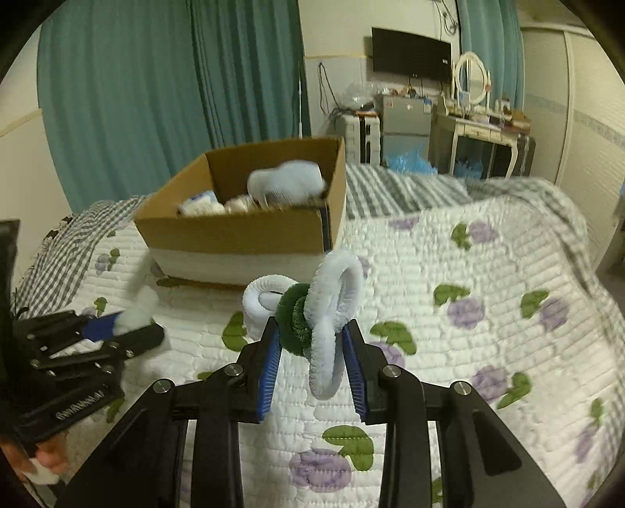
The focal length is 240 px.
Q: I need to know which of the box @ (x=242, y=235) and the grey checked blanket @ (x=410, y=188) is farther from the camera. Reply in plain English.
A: Comparing the box @ (x=242, y=235) with the grey checked blanket @ (x=410, y=188), the object at greater depth is the grey checked blanket.
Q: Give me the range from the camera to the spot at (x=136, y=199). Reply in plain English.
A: In this image, the depth of the spot at (x=136, y=199) is roughly 527 millimeters.
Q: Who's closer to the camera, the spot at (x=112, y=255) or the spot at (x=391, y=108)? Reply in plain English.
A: Looking at the spot at (x=112, y=255) and the spot at (x=391, y=108), what sits nearer the lens is the spot at (x=112, y=255).
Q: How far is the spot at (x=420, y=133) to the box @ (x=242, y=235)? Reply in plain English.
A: The vector from the spot at (x=420, y=133) to the box @ (x=242, y=235) has a length of 1849 millimeters.
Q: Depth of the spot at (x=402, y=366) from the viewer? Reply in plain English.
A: The distance from the camera to the spot at (x=402, y=366) is 192 millimeters.
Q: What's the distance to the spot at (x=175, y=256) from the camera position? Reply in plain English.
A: The spot at (x=175, y=256) appears at a camera distance of 233 millimeters.
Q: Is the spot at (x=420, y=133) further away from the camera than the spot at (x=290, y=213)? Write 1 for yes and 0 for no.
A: 1
